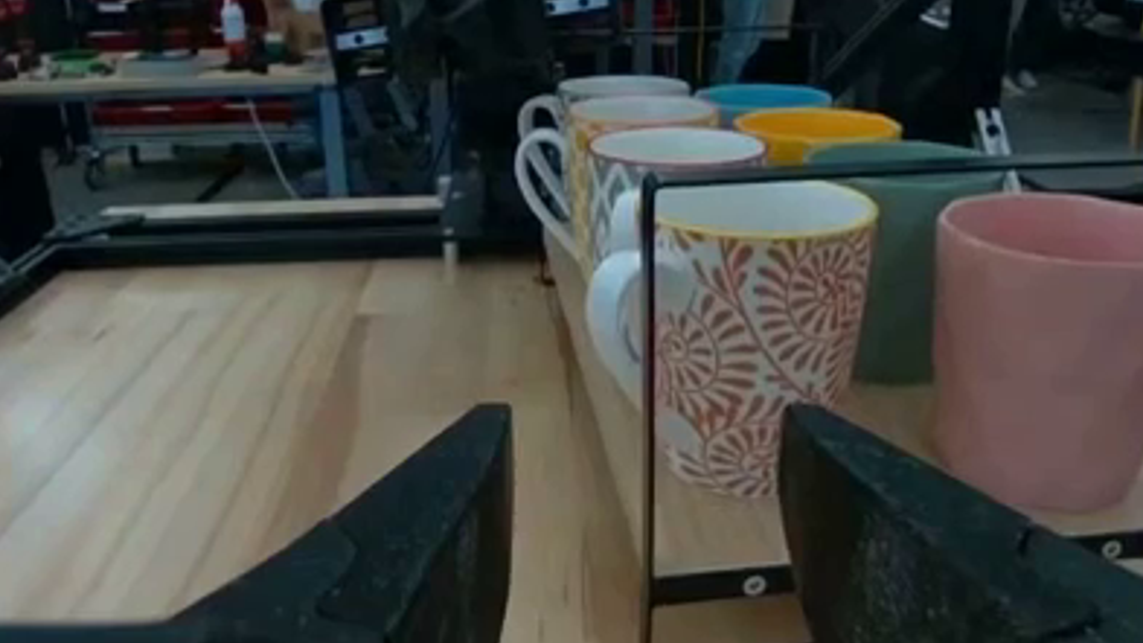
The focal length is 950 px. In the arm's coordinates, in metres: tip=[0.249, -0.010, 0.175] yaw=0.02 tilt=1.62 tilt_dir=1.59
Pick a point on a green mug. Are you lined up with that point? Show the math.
Green mug: at (908, 196)
Spot straight below the gripper: below the image
Gap right in the image ~ 0.128 m
Gap up in the image ~ 0.292 m
Image right, in the arm's axes = (cos(yaw), sin(yaw)) = (cos(0.02), sin(0.02)) = (1.000, 0.020)
Image up, in the arm's axes = (-sin(yaw), cos(yaw)) = (-0.020, 1.000)
Move = gap right * image right + gap up * image up = 0.128 * (1.000, 0.020) + 0.292 * (-0.020, 1.000) = (0.122, 0.295) m
New position = tip + move = (0.249, -0.010) + (0.122, 0.295) = (0.371, 0.285) m
Distance to move = sqrt(0.122**2 + 0.295**2) = 0.319 m
Lined up (within 0.02 m)? 0.319 >= 0.02, so no
